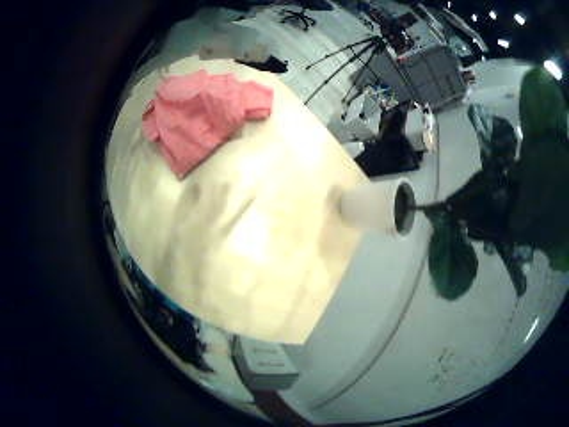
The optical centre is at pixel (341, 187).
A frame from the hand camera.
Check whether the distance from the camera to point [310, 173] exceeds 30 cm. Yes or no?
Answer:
Yes.
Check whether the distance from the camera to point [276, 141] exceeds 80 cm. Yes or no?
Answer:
No.
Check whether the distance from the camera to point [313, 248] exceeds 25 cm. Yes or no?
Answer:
Yes.
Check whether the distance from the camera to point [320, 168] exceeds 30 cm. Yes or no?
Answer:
Yes.
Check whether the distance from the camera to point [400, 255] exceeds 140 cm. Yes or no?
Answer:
No.
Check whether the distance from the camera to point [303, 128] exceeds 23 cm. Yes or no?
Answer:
Yes.
